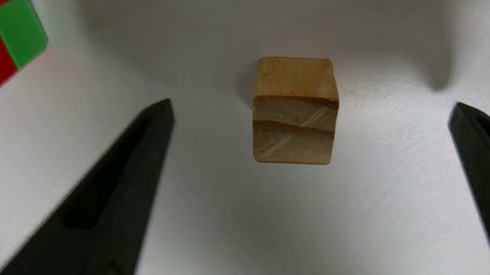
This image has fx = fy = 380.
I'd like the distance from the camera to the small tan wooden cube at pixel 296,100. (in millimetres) Around 104 mm
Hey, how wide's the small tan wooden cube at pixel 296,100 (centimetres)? Around 2.3 cm
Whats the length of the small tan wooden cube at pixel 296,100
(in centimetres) Around 3.3 cm
